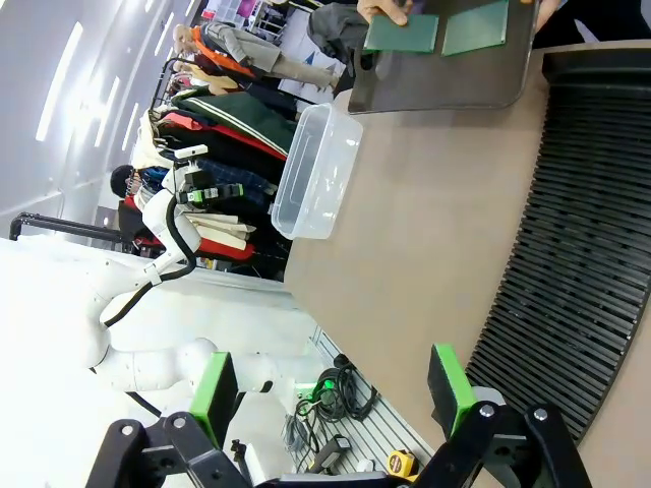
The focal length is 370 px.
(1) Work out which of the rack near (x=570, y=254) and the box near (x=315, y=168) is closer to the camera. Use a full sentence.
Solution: Looking at the rack near (x=570, y=254) and the box near (x=315, y=168), the camera sits closer to the rack.
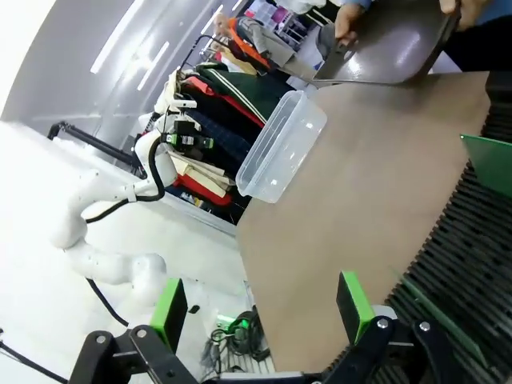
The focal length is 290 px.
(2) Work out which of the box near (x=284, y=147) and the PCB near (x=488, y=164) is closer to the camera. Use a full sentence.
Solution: Looking at the box near (x=284, y=147) and the PCB near (x=488, y=164), the camera sits closer to the PCB.
